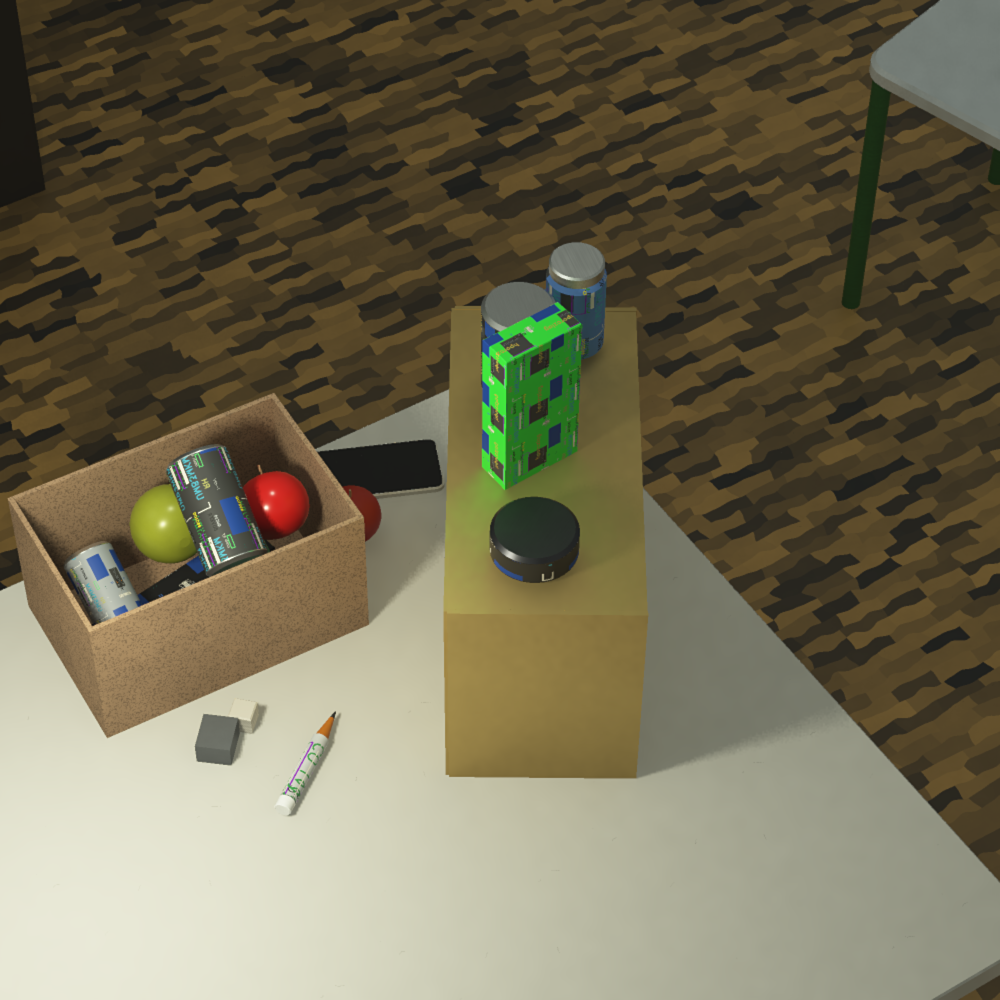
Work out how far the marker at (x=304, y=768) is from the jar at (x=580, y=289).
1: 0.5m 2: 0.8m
1: 0.5m

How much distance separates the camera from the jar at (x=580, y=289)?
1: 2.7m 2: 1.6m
1: 2.7m

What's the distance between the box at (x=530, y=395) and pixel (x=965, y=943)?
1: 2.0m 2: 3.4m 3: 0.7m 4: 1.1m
3: 0.7m

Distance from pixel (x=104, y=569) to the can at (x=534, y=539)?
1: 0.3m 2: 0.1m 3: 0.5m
3: 0.5m

